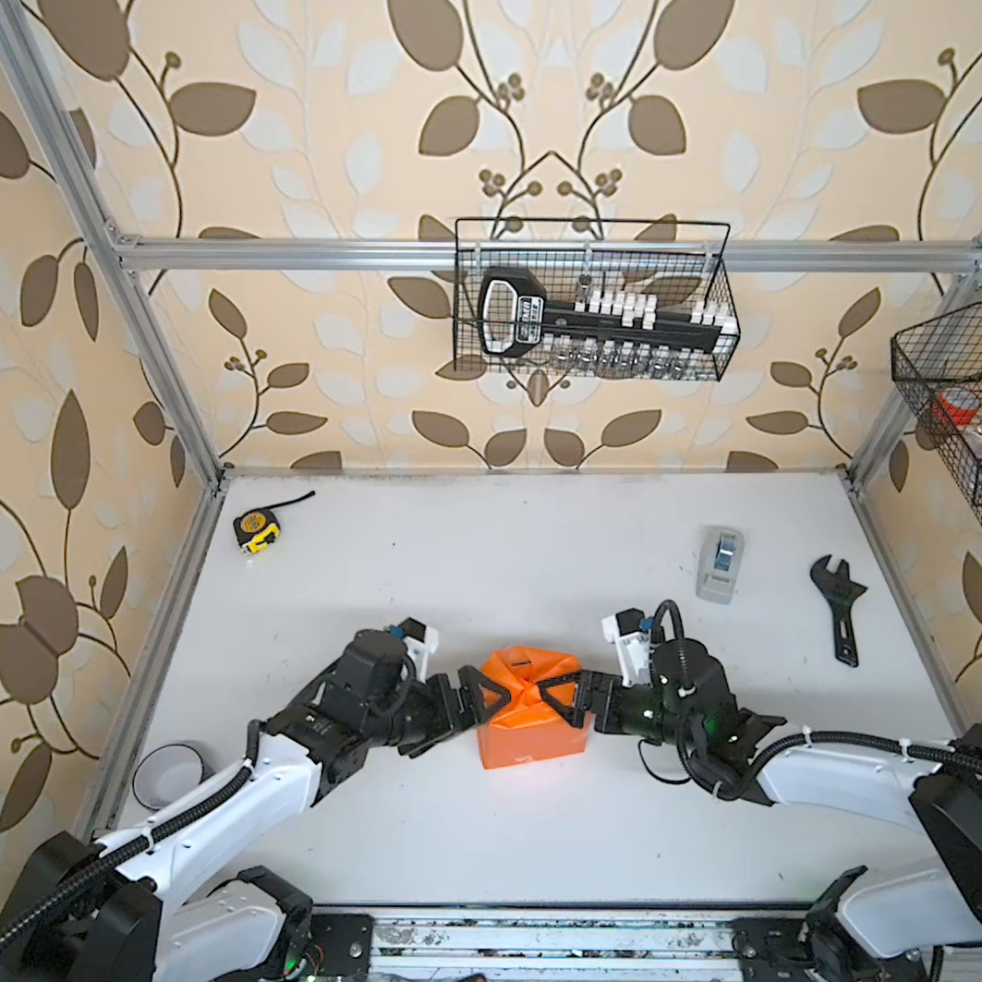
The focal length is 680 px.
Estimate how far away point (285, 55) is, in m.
0.772
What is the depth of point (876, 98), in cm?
79.5
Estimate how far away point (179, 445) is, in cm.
117.4
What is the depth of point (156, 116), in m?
0.821
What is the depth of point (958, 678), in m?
1.011
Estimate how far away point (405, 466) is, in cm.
125.9
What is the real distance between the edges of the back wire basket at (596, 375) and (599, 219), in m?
0.217
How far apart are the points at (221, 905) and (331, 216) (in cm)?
81.7
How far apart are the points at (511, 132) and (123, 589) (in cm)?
82.6
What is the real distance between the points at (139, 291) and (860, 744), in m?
1.063
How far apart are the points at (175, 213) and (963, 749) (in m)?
1.054
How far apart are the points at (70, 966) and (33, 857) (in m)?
0.073
